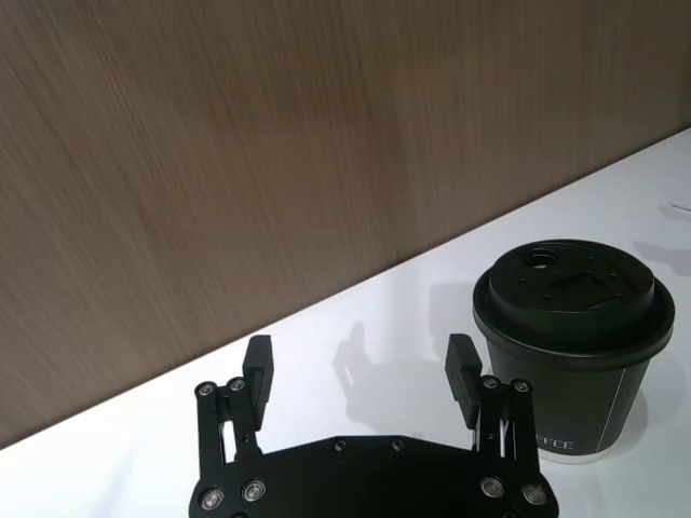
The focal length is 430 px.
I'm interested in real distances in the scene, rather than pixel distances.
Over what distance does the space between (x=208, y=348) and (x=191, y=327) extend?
0.093 feet

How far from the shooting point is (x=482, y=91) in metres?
0.42

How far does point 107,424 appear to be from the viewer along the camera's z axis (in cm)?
33.8

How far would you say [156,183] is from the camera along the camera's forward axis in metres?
0.32

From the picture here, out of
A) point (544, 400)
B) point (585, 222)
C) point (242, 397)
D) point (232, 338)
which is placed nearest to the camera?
point (242, 397)

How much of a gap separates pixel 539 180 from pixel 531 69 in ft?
0.43

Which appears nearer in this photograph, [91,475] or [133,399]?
[91,475]

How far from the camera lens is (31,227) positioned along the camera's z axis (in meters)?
0.29

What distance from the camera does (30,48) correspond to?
25.8cm

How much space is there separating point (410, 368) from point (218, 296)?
17.8cm

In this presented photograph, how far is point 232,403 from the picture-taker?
150 mm

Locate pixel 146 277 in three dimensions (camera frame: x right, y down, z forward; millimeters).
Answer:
(-160, 14, 342)

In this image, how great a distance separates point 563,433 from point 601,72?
453 millimetres

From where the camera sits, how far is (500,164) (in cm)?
47.2

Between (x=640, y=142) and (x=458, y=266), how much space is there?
0.36 metres

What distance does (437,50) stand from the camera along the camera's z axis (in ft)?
1.26

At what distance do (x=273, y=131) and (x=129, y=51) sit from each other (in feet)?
0.37

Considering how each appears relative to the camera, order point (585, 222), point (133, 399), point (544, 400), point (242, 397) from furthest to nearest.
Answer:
point (585, 222) → point (133, 399) → point (544, 400) → point (242, 397)

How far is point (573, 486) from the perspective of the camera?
225mm

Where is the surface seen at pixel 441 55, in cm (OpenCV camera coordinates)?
(8.9, -18.9, 38.8)

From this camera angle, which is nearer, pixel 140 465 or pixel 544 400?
pixel 544 400

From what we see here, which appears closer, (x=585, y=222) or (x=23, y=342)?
(x=23, y=342)

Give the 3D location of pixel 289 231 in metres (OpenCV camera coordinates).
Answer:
(-0.049, -0.027, 0.385)
